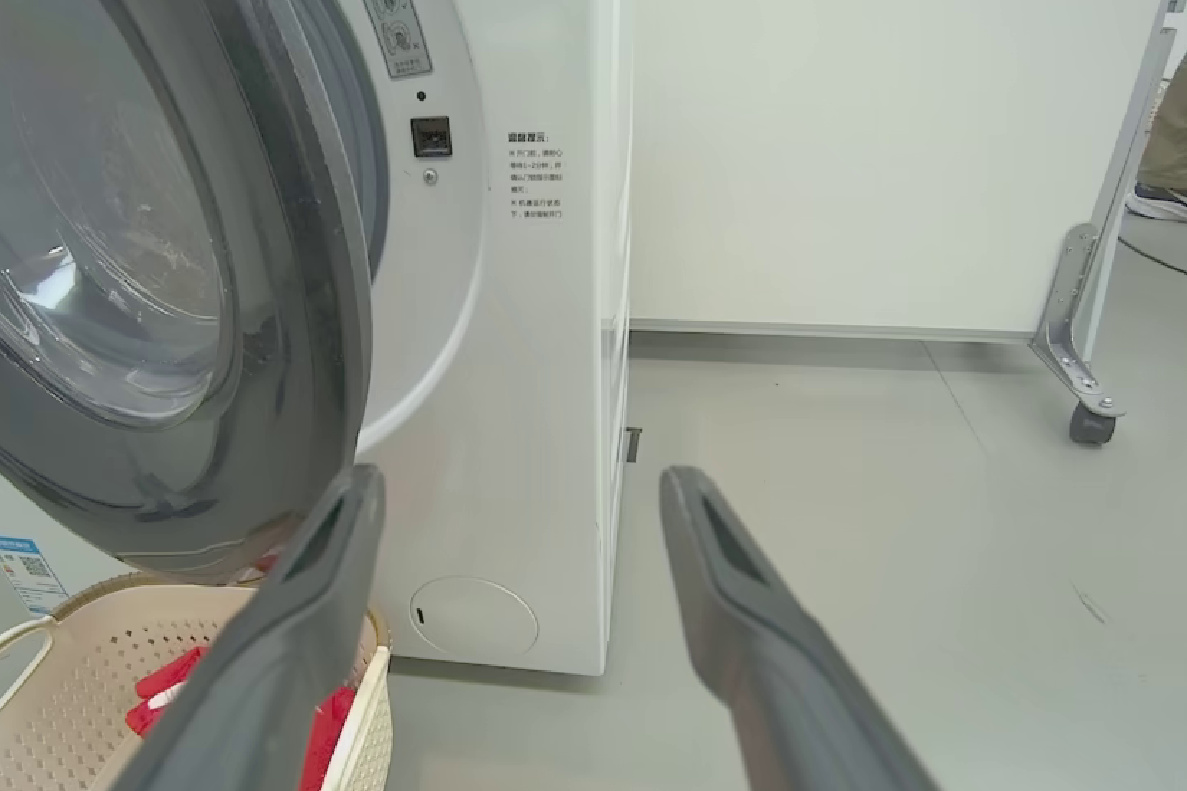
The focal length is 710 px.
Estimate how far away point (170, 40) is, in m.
0.225
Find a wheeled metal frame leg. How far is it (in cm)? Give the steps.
Position in the image: (1052, 345)
Opposite edges: (1060, 259), (1087, 444)
Apparent span = √((1087 − 1060)² + (444 − 259)²) = 187 px
Real span ≈ 23.7 cm
Depth = focal length × real span / apparent span = 710 × 23.7 / 187 = 90.0 cm
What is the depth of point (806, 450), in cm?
88.1
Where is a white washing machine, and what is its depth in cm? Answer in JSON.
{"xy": [202, 144], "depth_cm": 24.5}
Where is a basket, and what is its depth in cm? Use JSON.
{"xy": [10, 777], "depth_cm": 48.1}
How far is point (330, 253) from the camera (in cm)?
24.4
